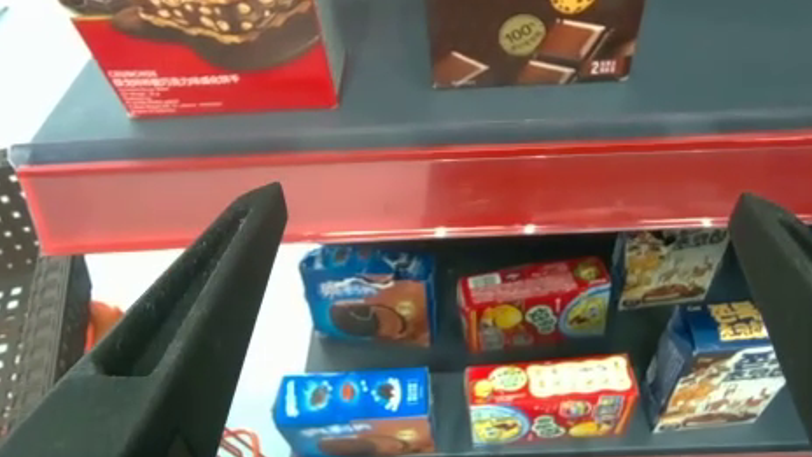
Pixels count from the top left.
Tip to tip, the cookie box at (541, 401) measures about 0.15 m.
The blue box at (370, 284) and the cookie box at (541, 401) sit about 0.20 m from each other.
